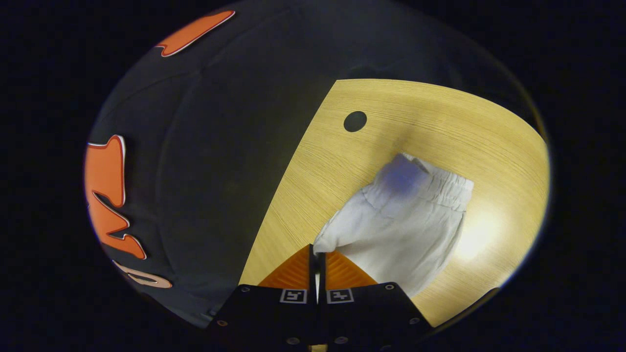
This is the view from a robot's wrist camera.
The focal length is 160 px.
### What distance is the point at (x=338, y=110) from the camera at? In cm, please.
35 cm

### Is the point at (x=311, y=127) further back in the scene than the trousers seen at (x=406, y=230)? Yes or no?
Yes

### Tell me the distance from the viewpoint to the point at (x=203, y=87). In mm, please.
190 mm

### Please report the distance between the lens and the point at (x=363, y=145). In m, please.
0.28 m

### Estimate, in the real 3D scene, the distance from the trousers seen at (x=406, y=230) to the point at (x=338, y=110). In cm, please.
33 cm

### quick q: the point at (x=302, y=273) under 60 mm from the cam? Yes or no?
No

